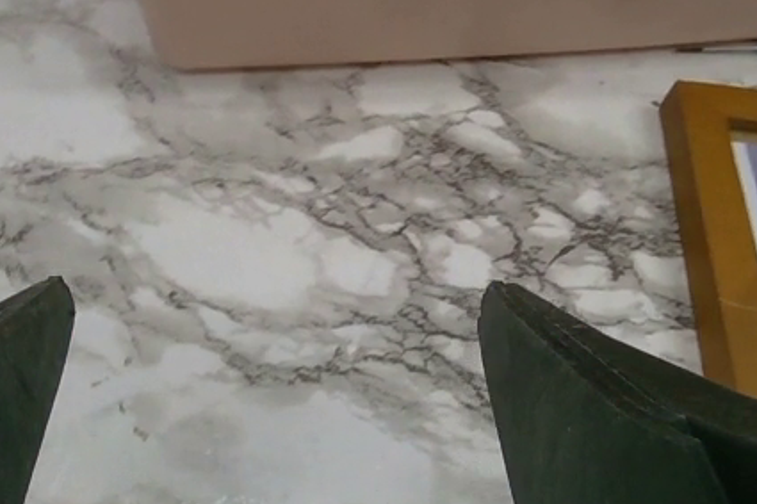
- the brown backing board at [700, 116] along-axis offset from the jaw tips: 15cm
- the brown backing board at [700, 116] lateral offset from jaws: 18cm right
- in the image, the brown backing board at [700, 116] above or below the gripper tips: above
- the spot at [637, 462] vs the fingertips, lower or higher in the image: lower
